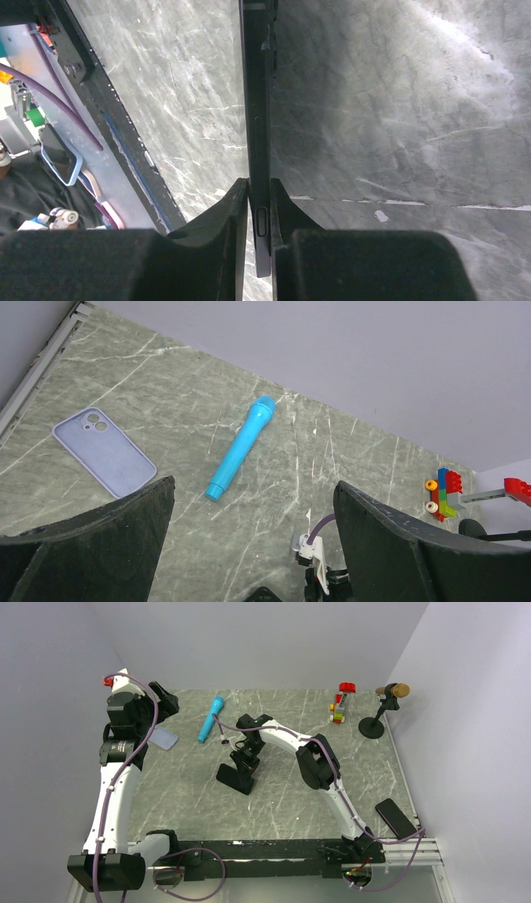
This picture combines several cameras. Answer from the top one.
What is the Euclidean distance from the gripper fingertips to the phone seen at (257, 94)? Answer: roughly 6.4 centimetres
